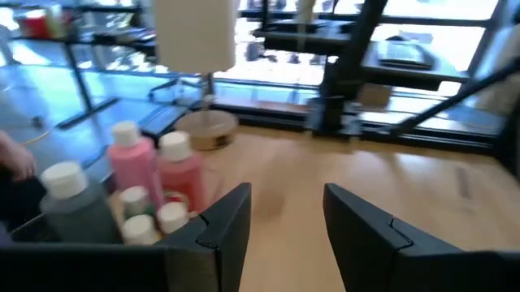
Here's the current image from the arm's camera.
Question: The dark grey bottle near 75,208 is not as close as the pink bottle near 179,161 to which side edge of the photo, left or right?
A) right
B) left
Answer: A) right

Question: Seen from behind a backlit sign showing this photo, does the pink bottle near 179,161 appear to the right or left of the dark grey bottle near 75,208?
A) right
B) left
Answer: B) left

